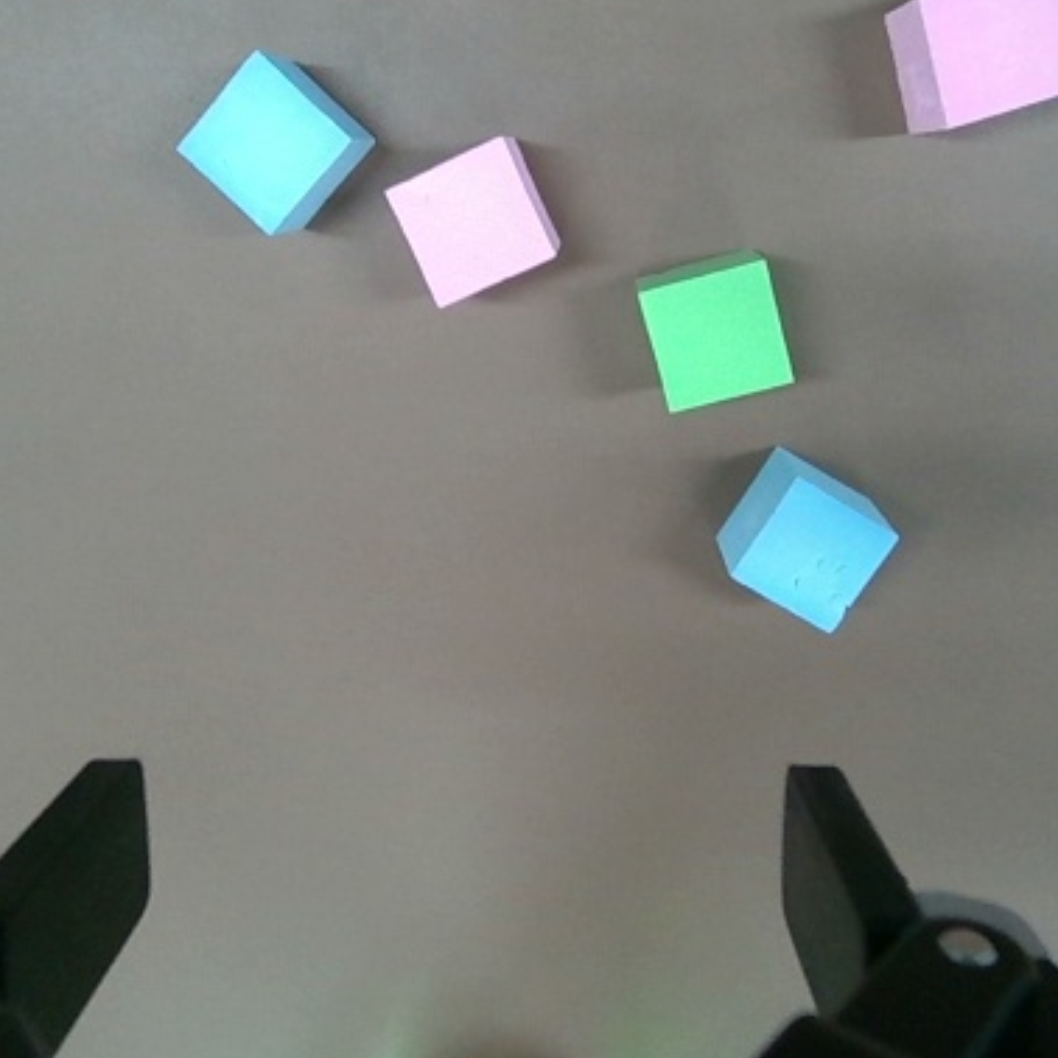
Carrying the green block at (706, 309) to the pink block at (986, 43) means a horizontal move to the right in the frame.
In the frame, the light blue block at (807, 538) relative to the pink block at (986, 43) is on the left.
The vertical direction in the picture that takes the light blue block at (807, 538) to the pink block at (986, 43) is up.
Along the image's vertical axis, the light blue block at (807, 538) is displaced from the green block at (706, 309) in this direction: down.
